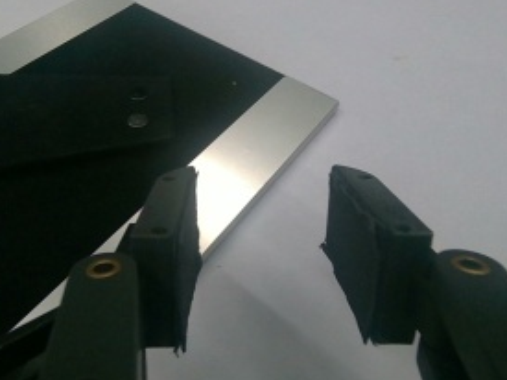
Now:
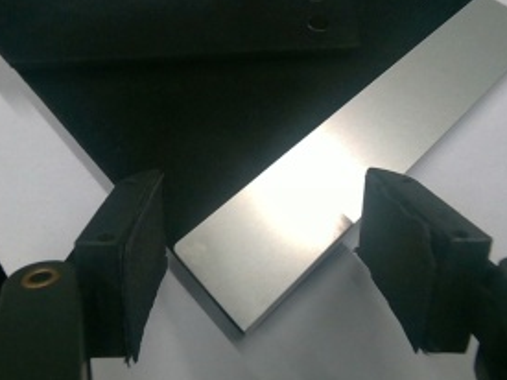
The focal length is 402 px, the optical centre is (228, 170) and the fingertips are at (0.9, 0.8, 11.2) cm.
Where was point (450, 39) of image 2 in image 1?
[257, 119]
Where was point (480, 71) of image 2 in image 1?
[282, 144]
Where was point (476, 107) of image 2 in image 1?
[282, 175]
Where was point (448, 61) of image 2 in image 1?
[256, 139]
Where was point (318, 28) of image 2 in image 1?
[137, 125]
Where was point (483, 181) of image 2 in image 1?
[285, 240]
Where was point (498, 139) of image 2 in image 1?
[299, 200]
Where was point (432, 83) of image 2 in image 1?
[244, 158]
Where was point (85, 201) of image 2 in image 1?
out of view
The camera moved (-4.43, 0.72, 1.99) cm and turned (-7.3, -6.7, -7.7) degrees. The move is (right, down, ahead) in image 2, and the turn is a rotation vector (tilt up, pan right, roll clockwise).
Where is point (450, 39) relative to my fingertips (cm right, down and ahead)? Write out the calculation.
Same point in image 1: (257, 119)
Lens distortion: small
With the camera's turn undone = (257, 119) rotated by (7.3, 6.7, 7.7) degrees = (317, 72)
Disparity in x = 317 - 450 = -133 px
Pixels from centre = 317 - 228 = 89 px
Depth = (focal length * move right - pixels from centre * move ahead) / disparity = (402 * (-4.43) - 89 * 1.99) / (-133) = (-1780.86 - 177.11) / (-133) = -1957.97 / (-133) = 14.7 cm
Right of the camera = (x - centre x) * depth / focal length = (450 - 228) * 14.7 / 402 = 8.1 cm
Down from the camera = (y - centre y) * depth / focal length = (39 - 170) * 14.7 / 402 = -4.8 cm
Offset = (right, down, depth) - fingertips = (8.1, -4.8, 14.7) - (0.9, 0.8, 11.2) = (7.2, -5.6, 3.5) cm
Would closing now pinch that exact spot? no
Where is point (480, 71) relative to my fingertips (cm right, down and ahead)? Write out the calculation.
Same point in image 1: (282, 144)
Lens distortion: small
With the camera's turn undone = (282, 144) rotated by (7.3, 6.7, 7.7) degrees = (339, 102)
Disparity in x = 339 - 480 = -141 px
Pixels from centre = 339 - 228 = 111 px
Depth = (focal length * move right - pixels from centre * move ahead) / disparity = (402 * (-4.43) - 111 * 1.99) / (-141) = (-1780.86 - 220.89) / (-141) = -2001.75 / (-141) = 14.2 cm
Right of the camera = (x - centre x) * depth / focal length = (480 - 228) * 14.2 / 402 = 8.9 cm
Down from the camera = (y - centre y) * depth / focal length = (71 - 170) * 14.2 / 402 = -3.5 cm
Offset = (right, down, depth) - fingertips = (8.9, -3.5, 14.2) - (0.9, 0.8, 11.2) = (8.0, -4.3, 3.0) cm
Would closing now pinch that exact spot? no
